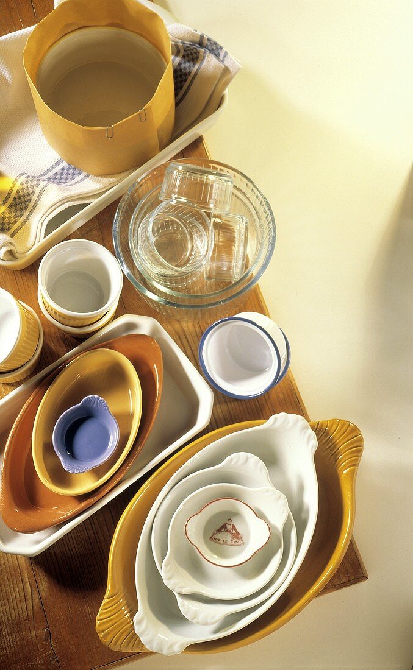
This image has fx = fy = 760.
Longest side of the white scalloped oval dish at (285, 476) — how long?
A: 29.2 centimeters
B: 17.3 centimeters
A
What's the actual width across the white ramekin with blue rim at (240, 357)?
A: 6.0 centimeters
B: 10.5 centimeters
B
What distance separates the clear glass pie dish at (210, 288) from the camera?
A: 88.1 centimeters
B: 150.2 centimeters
A
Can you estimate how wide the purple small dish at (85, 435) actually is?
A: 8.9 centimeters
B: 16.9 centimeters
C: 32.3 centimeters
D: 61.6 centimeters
A
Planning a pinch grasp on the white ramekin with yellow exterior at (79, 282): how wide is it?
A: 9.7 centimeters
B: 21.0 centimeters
A
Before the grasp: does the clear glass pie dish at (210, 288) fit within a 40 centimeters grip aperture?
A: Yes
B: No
A
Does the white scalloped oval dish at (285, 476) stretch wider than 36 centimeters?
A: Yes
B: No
B
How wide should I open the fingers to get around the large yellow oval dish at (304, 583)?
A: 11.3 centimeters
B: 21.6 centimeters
B
